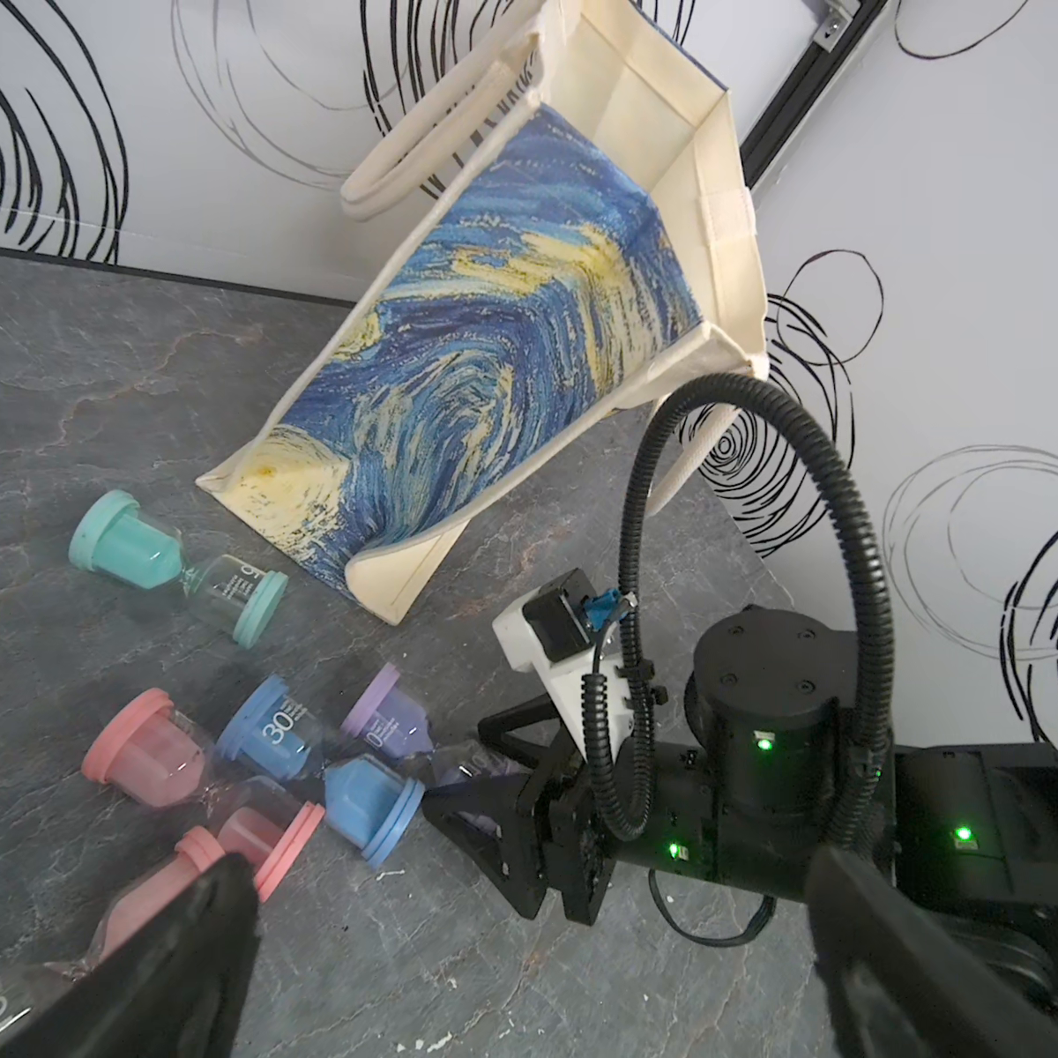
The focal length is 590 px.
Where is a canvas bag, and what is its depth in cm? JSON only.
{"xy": [573, 284], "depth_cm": 28.8}
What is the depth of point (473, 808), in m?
0.29
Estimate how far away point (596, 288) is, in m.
0.28
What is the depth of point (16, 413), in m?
0.36
